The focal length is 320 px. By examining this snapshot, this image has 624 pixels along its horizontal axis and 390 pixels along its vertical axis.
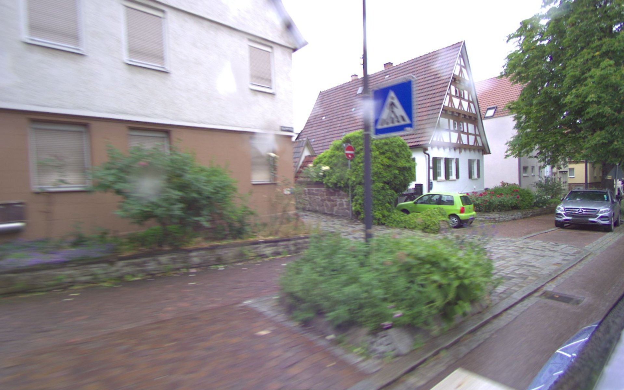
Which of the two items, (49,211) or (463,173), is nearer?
(49,211)

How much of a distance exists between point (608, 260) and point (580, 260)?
0.64 m

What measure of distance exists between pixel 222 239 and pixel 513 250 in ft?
24.2

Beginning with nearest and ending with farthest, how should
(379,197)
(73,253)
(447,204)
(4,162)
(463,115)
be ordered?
1. (73,253)
2. (4,162)
3. (379,197)
4. (447,204)
5. (463,115)

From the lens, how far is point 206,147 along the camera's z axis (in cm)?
828

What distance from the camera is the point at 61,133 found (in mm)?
6387

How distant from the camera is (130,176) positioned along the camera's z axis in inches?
216

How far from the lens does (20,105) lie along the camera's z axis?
5.75 metres

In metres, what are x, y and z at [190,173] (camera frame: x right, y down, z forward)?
(-2.18, -0.32, 6.00)

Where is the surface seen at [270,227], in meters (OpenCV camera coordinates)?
(-0.95, 0.89, 8.35)

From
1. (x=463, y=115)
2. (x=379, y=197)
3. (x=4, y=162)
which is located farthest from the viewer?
(x=463, y=115)

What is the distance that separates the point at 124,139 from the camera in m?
6.97

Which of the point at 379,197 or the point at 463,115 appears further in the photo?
the point at 463,115

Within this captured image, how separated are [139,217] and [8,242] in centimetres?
236

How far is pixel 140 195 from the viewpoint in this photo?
536 centimetres

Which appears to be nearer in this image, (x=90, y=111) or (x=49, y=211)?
(x=49, y=211)

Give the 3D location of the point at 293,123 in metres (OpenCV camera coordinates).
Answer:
(-0.45, -2.08, 10.26)

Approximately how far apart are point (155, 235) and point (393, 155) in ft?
31.7

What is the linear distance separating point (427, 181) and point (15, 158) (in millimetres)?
17175

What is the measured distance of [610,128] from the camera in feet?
50.4

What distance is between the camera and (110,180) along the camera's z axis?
508 cm

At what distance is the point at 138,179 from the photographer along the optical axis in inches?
216

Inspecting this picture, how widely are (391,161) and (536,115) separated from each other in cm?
1173
